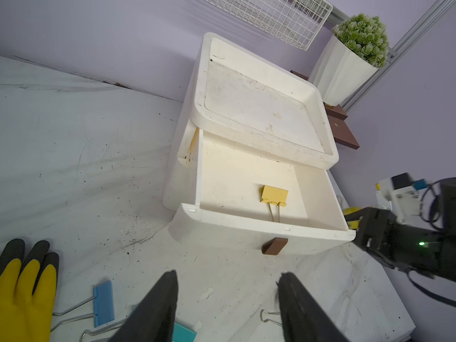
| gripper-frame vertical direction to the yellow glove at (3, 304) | Down |
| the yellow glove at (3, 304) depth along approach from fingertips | 3 inches |
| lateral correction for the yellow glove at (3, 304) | Left |
